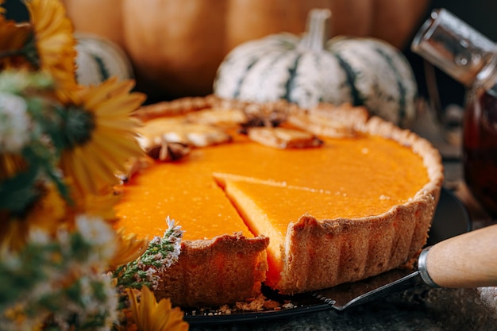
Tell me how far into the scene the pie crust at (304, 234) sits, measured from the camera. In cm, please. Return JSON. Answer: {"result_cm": 52.5}
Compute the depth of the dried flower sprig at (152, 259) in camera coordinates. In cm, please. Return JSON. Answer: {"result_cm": 45.1}
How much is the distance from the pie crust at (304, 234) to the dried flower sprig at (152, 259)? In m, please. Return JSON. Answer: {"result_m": 0.110}
